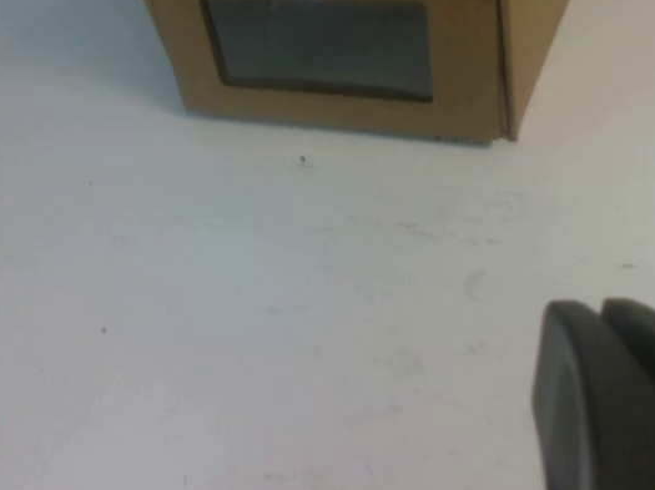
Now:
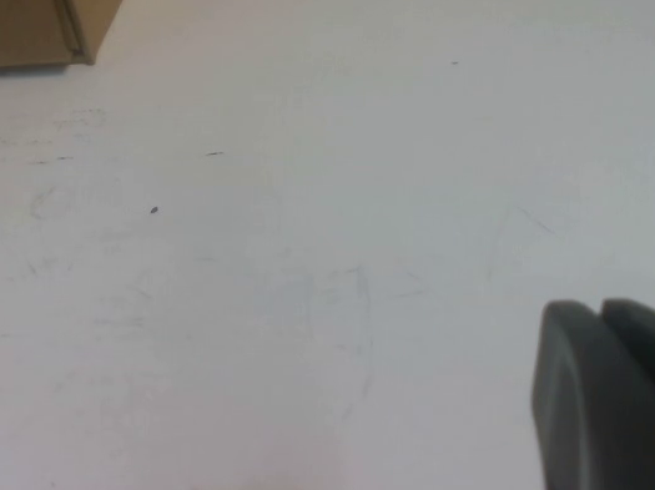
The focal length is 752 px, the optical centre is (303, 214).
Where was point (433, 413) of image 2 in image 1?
out of view
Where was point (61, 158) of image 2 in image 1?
[489, 241]
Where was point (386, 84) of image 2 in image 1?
out of view
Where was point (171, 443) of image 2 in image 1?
out of view
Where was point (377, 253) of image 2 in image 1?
out of view
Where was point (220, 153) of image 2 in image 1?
[631, 266]
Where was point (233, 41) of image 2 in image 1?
[650, 134]
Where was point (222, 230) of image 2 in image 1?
hidden
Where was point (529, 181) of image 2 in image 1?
out of view
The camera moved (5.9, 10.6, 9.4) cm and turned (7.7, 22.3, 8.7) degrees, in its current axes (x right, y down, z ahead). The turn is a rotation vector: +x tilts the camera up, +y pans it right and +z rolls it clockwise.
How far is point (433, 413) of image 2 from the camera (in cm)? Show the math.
Same point in image 1: out of view, so can't triangulate
Estimated depth ≈ 25.2 cm
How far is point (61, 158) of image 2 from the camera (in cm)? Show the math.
Same point in image 1: (489, 241)
Lens distortion: small
Without the rotation = (489, 241) rotated by (-7.7, -22.3, -8.7) degrees = (203, 337)
Parallax in y = 337 - 158 = 179 px
Pixels from centre = 337 - 214 = 123 px
Depth = (focal length · move down - pixels from centre · move ahead) / parallax = (752 · 10.6 - 123 · 9.4) / 179 = (7971.2 - 1156.2) / 179 = 6815 / 179 = 38.1 cm
